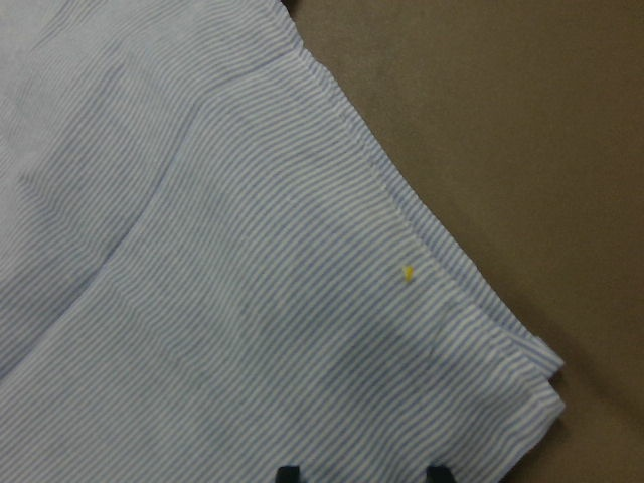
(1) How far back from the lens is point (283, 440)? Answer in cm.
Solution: 15.6
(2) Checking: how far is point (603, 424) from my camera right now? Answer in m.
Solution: 0.148
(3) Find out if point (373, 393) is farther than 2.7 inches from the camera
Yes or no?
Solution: yes
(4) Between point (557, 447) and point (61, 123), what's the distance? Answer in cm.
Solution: 22.7
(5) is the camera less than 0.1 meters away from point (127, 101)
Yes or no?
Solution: no
